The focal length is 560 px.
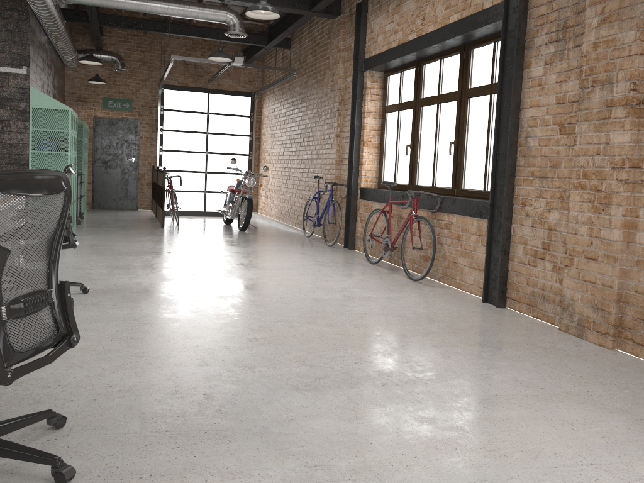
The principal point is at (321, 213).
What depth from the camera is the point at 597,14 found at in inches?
156

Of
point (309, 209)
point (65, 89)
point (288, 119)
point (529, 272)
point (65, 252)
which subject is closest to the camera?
point (529, 272)

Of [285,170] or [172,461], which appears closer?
[172,461]

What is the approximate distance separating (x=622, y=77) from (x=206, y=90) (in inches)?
431

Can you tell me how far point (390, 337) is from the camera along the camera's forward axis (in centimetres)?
386

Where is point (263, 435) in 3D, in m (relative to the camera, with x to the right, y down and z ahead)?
(-0.25, 0.94, 2.35)

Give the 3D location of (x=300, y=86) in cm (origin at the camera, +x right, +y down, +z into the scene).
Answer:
(-42, -245, 1078)

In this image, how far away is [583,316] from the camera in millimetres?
4034

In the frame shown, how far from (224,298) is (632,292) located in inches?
122

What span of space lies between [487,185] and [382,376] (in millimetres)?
3115

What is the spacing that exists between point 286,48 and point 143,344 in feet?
29.5

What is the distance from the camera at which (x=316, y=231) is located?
9705 mm

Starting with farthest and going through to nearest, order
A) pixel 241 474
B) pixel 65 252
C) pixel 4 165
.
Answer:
pixel 4 165 → pixel 65 252 → pixel 241 474

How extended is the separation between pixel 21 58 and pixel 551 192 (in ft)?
22.9

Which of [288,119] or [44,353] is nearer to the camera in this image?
[44,353]

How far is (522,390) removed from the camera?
299cm

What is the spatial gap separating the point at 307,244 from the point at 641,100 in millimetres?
5485

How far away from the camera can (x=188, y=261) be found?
650cm

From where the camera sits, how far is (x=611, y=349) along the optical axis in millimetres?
3807

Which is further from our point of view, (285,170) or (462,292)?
(285,170)

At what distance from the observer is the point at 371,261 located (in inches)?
273

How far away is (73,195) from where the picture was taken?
851cm

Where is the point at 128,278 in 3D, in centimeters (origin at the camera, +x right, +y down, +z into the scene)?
(-186, 63, 536)
